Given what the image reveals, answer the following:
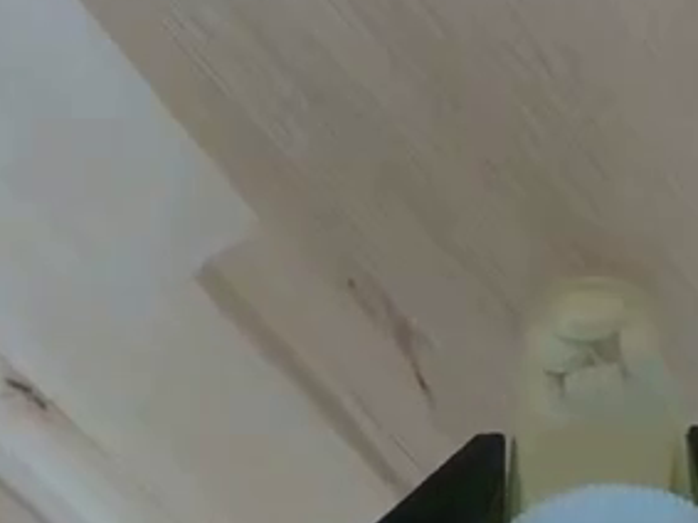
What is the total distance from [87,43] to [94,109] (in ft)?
0.044

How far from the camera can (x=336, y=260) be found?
18.9 centimetres

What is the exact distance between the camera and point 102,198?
19.2 cm

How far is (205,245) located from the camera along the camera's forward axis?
0.629 ft

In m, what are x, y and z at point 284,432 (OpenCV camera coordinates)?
(-0.015, 0.043, 0.204)

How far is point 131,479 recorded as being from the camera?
21.3 cm

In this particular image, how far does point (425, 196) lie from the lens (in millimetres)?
136

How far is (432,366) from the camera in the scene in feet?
0.633

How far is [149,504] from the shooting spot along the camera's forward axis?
21.5cm

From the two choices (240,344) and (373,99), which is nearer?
(373,99)

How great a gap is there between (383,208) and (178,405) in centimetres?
9.4

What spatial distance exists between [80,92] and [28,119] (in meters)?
0.013

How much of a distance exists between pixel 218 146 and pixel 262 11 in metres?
0.057

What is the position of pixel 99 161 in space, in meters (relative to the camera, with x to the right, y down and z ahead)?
(-0.053, -0.021, 0.190)

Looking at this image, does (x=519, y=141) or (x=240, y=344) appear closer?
(x=519, y=141)

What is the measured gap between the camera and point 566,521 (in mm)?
71

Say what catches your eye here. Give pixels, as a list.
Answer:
- yellowish medicine bottle [585,386]
